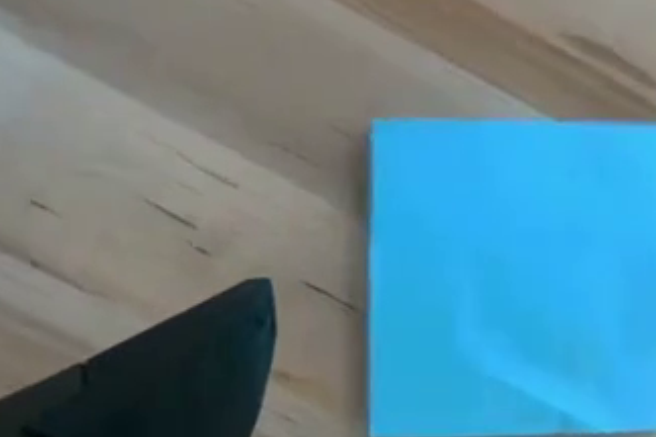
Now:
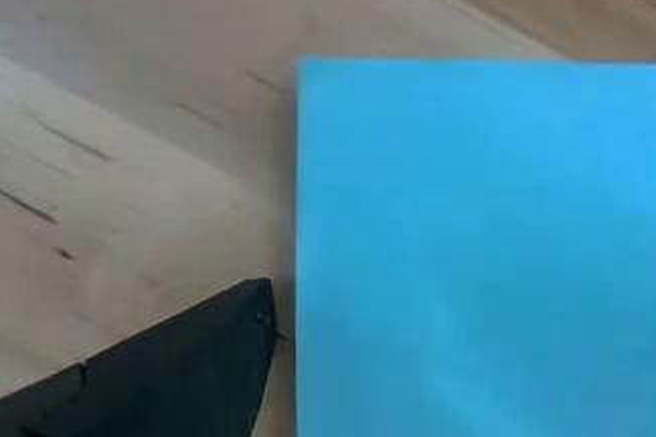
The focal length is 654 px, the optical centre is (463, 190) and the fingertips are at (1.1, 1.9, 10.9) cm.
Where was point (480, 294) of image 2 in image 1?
[496, 279]
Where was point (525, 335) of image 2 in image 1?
[524, 306]
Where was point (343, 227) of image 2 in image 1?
[401, 232]
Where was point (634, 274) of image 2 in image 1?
[596, 264]
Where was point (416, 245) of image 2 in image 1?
[450, 245]
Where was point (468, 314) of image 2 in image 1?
[486, 292]
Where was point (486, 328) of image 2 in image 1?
[499, 301]
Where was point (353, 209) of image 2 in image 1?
[408, 220]
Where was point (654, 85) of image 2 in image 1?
[608, 137]
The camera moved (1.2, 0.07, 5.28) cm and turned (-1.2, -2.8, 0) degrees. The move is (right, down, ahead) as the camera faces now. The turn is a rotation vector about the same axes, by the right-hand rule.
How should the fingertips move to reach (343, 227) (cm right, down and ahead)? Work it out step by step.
Same point in image 1: (401, 232)
Lens distortion: small
Without the rotation = (401, 232) rotated by (1.2, 2.8, 0) degrees = (433, 218)
Shift in x = 433 - 343 = 90 px
Pixels from centre = 433 - 463 = -30 px
Depth = (focal length · move right - pixels from centre · move ahead) / shift = (654 · 1.2 - (-30) · 5.28) / 90 = (784.8 - (-158.4)) / 90 = 943.2 / 90 = 10.5 cm
Right of the camera = (x - centre x) · depth / focal length = (343 - 463) · 10.5 / 654 = -1.9 cm
Down from the camera = (y - centre y) · depth / focal length = (227 - 190) · 10.5 / 654 = 0.6 cm
From the fingertips = (right, down, depth) - fingertips = (-1.9, 0.6, 10.5) - (1.1, 1.9, 10.9) = (-3.0, -1.3, -0.4) cm
Would the fingertips close on that exact spot? maybe
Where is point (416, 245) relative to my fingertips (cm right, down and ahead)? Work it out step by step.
Same point in image 1: (450, 245)
Lens distortion: small
Without the rotation = (450, 245) rotated by (1.2, 2.8, 0) degrees = (482, 231)
Shift in x = 482 - 416 = 66 px
Pixels from centre = 482 - 463 = 19 px
Depth = (focal length · move right - pixels from centre · move ahead) / shift = (654 · 1.2 - 19 · 5.28) / 66 = (784.8 - 100.32) / 66 = 684.48 / 66 = 10.4 cm
Right of the camera = (x - centre x) · depth / focal length = (416 - 463) · 10.4 / 654 = -0.7 cm
Down from the camera = (y - centre y) · depth / focal length = (245 - 190) · 10.4 / 654 = 0.9 cm
From the fingertips = (right, down, depth) - fingertips = (-0.7, 0.9, 10.4) - (1.1, 1.9, 10.9) = (-1.8, -1.0, -0.5) cm
Would the fingertips close on that exact spot? maybe
